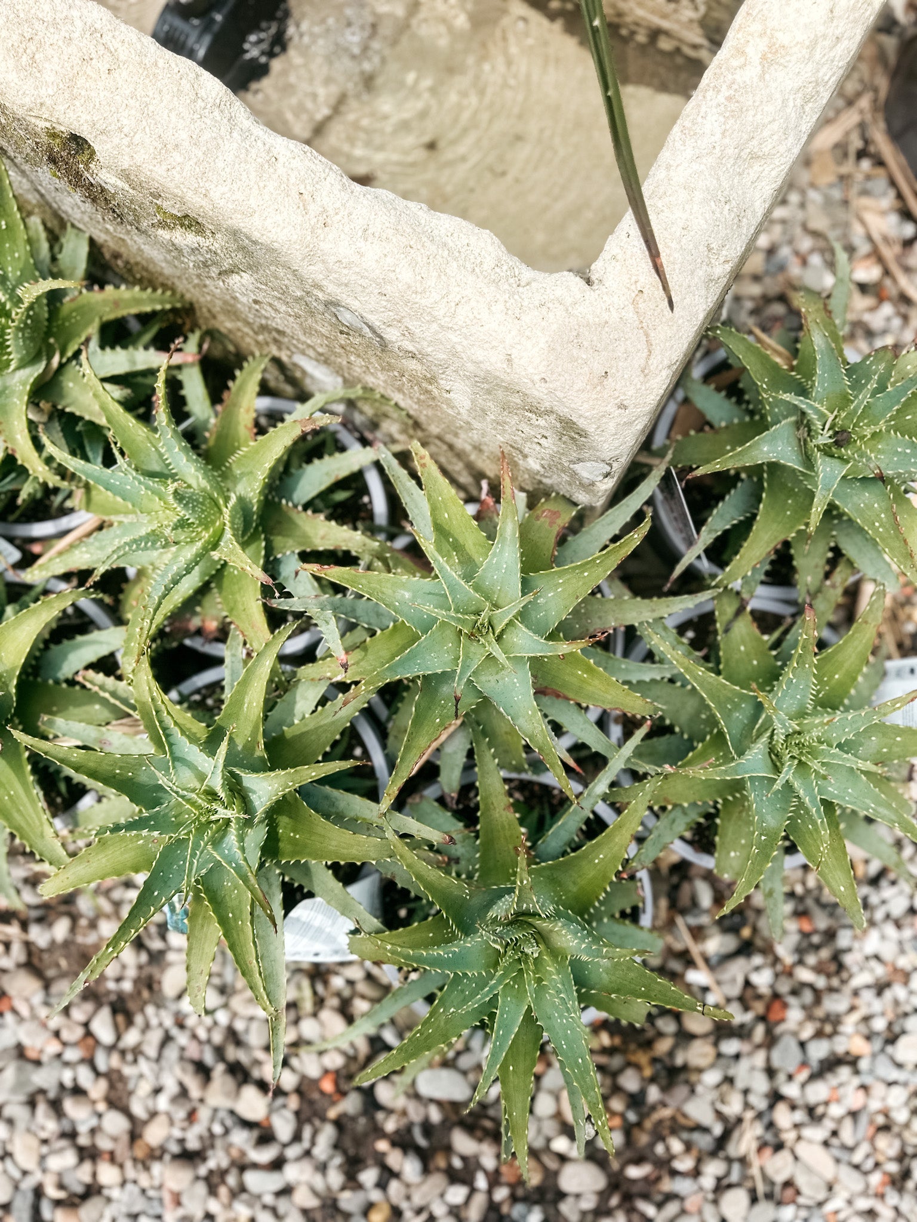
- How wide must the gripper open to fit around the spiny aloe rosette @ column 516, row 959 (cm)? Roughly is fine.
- 23 centimetres
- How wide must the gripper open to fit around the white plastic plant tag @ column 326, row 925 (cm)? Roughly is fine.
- 5 centimetres
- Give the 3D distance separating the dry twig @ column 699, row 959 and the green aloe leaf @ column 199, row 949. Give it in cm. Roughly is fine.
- 39 centimetres
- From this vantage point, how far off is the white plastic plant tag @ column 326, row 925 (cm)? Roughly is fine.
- 73 centimetres
